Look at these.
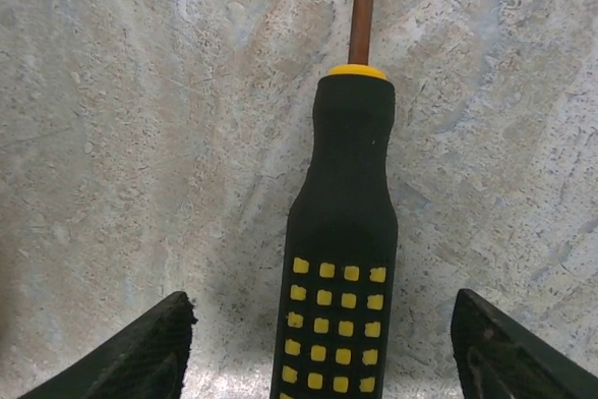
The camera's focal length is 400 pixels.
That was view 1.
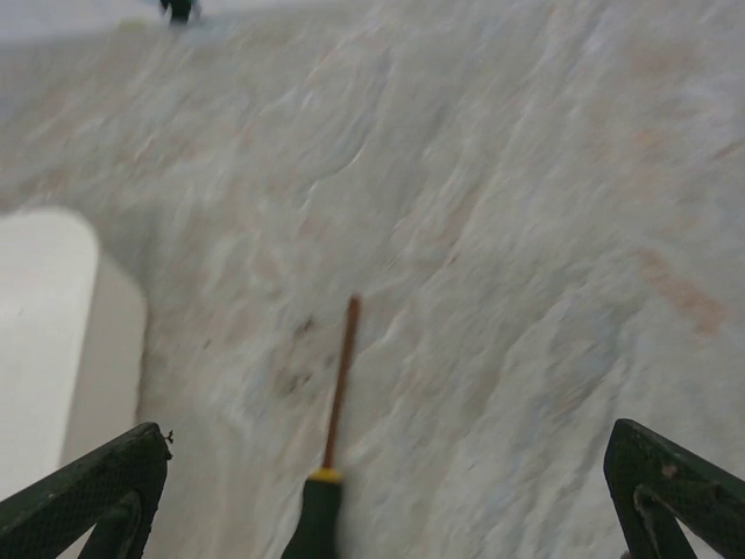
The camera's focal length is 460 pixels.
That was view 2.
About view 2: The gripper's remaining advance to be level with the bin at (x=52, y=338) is 165 mm.
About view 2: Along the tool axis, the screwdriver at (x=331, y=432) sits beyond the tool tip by 103 mm.
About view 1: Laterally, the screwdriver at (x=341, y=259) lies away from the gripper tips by 4 mm to the right.
